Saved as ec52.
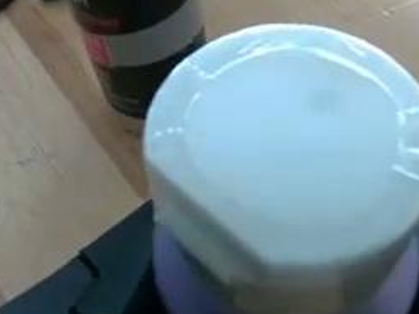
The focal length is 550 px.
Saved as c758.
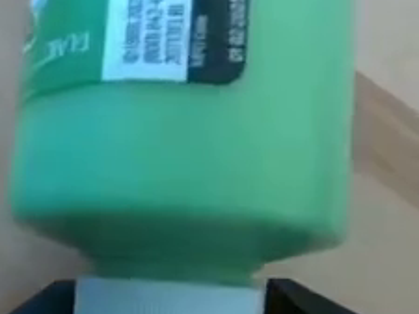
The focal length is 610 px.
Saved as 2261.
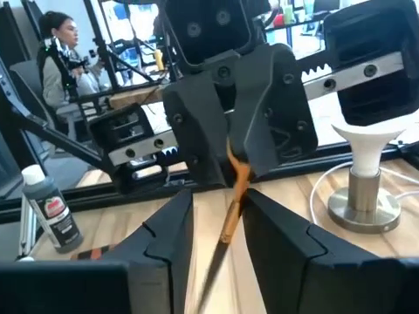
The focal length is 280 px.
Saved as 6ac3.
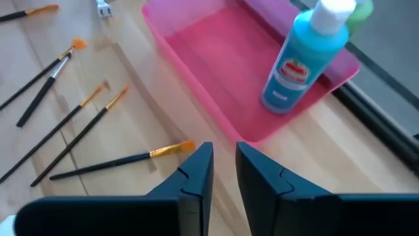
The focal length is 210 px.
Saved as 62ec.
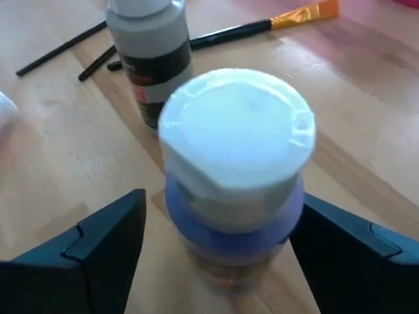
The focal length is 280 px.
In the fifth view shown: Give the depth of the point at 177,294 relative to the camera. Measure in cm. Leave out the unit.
12.4

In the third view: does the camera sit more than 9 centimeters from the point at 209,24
yes

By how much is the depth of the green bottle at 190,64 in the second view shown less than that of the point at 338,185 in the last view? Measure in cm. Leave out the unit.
7.6

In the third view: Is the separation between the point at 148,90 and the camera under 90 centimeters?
no

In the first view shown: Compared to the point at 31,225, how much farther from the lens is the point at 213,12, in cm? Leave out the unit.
4.0

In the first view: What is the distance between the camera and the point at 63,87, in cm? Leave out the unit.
18.6

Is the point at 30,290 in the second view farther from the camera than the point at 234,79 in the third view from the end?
no

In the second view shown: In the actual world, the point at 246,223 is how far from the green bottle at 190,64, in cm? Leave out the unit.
2.0

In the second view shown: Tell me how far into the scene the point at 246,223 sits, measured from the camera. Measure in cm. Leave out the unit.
7.2

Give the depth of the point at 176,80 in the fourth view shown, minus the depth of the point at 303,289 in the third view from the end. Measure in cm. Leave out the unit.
26.3

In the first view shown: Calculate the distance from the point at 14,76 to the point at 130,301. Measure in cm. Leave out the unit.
14.6

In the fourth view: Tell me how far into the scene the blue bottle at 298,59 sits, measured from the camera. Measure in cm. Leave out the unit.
20.3

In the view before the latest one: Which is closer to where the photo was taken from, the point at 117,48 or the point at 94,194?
point at 94,194

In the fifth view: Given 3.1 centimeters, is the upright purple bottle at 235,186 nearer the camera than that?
no

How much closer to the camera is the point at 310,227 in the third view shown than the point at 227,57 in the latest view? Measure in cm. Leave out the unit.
13.2

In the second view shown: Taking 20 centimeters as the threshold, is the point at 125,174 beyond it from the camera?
no

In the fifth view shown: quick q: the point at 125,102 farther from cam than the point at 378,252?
yes

